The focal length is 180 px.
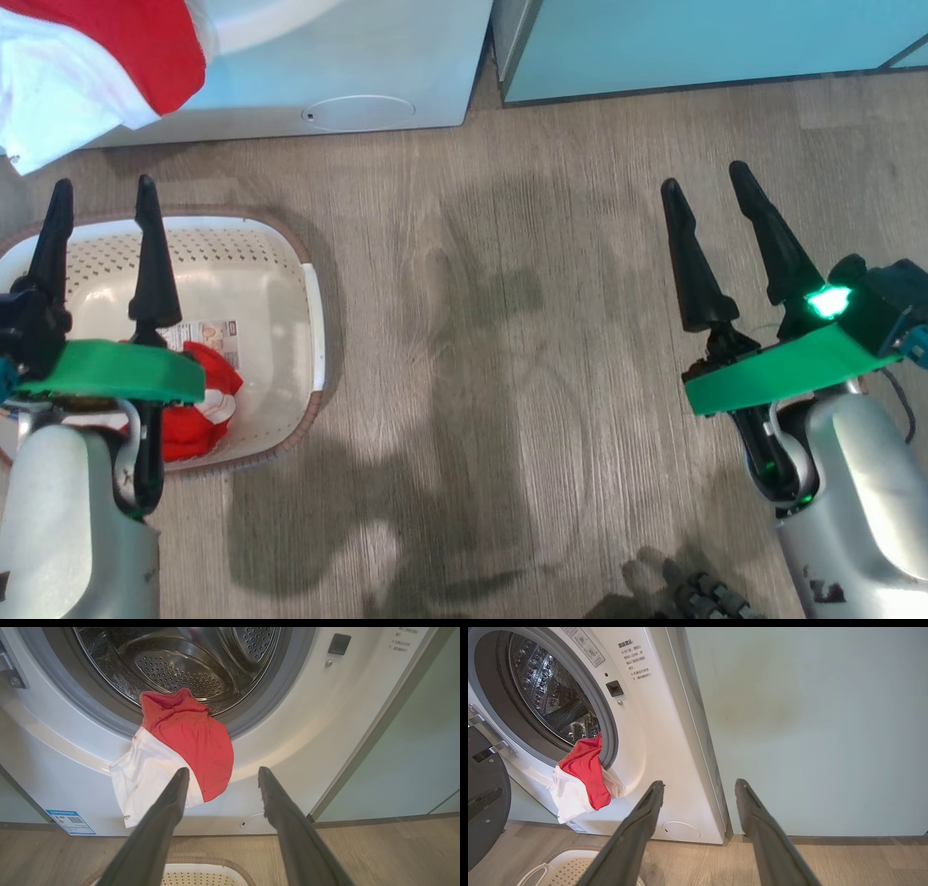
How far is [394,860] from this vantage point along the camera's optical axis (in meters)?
0.491

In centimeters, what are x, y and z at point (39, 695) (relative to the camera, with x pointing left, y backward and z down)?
(25.0, -22.0, -7.5)

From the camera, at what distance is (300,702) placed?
25.4 cm

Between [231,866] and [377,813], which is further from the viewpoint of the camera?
[377,813]

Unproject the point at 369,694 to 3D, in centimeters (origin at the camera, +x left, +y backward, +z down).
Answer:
(-19.0, -23.2, -7.9)

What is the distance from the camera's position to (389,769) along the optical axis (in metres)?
0.346

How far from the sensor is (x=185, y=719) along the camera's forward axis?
0.848ft

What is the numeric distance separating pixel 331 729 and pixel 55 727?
1.347 feet

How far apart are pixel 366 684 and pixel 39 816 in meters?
0.655

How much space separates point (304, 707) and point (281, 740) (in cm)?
6.2

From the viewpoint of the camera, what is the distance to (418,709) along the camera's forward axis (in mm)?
255

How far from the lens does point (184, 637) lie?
0.479 m

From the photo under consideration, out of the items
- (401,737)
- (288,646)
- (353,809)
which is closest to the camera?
(288,646)

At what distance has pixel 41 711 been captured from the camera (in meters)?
0.232

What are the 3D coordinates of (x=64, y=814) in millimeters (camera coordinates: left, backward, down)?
(347, -358, 132)

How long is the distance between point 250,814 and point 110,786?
0.961 ft

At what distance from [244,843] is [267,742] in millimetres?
340

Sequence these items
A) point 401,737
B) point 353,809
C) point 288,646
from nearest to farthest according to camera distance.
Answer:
point 288,646
point 401,737
point 353,809

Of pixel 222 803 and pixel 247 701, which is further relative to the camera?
pixel 222 803

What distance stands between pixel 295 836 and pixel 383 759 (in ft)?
1.238

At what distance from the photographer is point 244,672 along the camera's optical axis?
54.8 centimetres

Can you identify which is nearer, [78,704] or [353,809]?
[78,704]

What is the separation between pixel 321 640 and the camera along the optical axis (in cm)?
20.4
